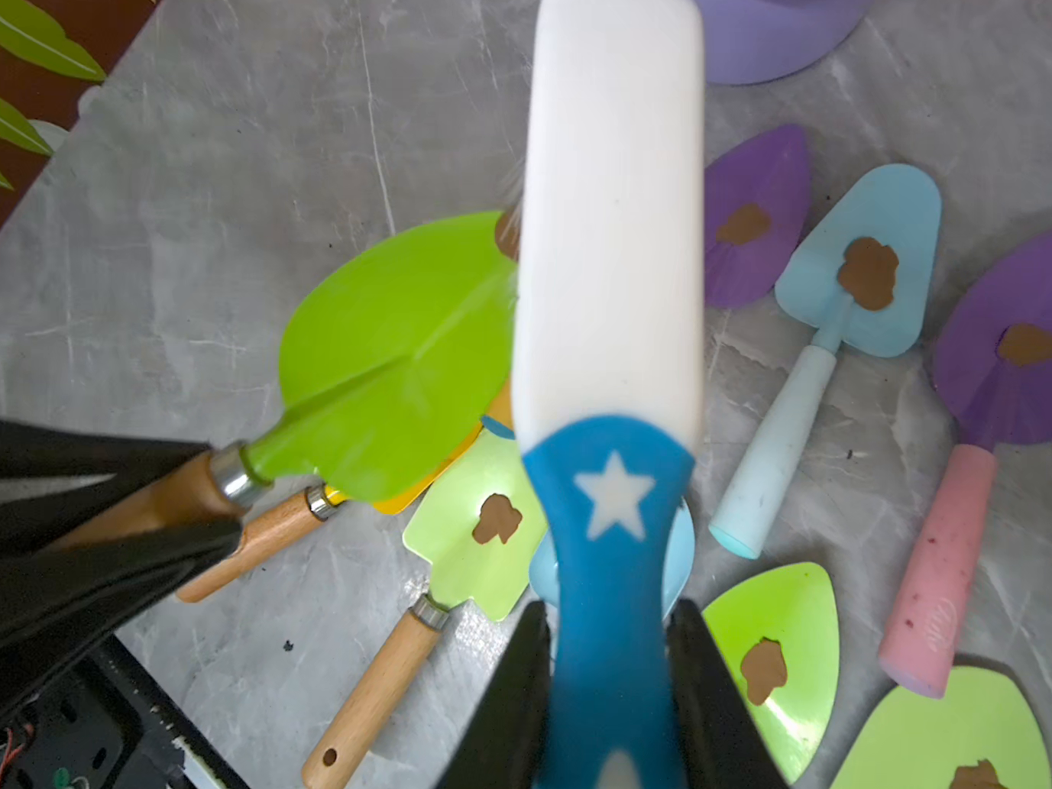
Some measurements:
[request] Advising a photographer using on-camera flash on two matching objects: which risks being underexposed, the wooden handle at (384, 685) or the blue grip? Answer in JSON.
[reply] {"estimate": "the wooden handle"}
[request] Which appears later when sweeping across the photo from right to left, the brown soil blob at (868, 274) or the wooden handle at (384, 685)? Answer in JSON.
[reply] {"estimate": "the wooden handle"}
[request] Of left or right, which half of the picture lacks the brown soil blob? Answer in JSON.
[reply] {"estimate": "left"}
[request] If the blue grip and the wooden handle at (384, 685) swapped places, would the blue grip look bigger to the camera afterward? Answer in JSON.
[reply] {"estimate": "no"}
[request] Suppose the gripper picks items starting from the bottom of the frame and working up. Which of the blue grip or the pink handle at (919, 643) does it pick second? Answer in JSON.
[reply] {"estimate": "the blue grip"}
[request] After a 180-degree roll of the camera about its lens axis, is the pink handle at (919, 643) pictured to the left or right of the blue grip? Answer in JSON.
[reply] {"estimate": "left"}
